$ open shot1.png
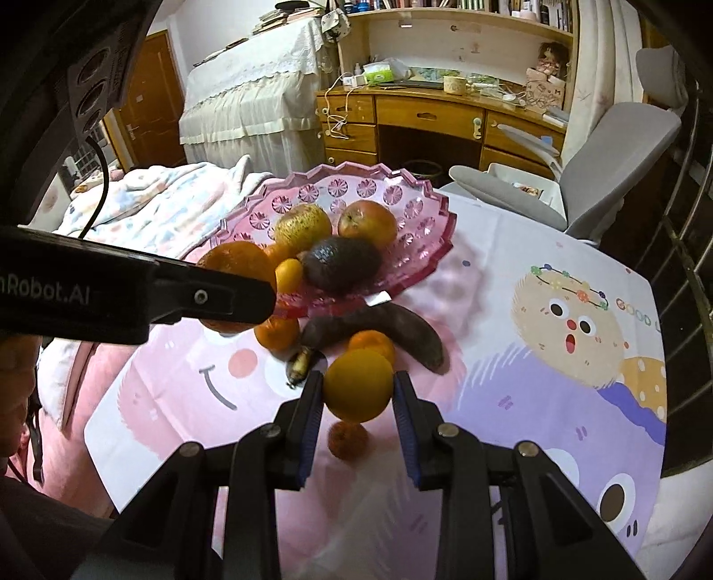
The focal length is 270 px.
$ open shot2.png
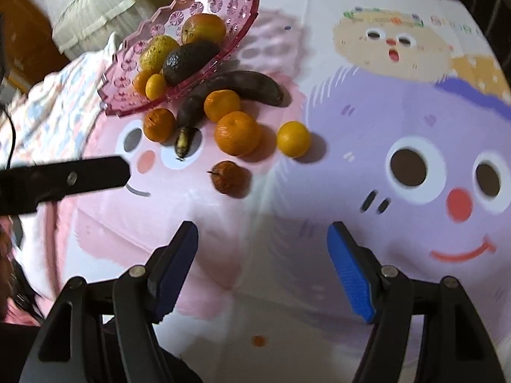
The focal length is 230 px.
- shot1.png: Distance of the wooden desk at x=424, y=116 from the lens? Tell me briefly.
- It's about 91.3cm away.
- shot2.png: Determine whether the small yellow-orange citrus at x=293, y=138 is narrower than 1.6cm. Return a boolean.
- false
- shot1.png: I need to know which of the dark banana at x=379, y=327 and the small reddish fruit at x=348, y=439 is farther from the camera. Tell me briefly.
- The dark banana is further away.
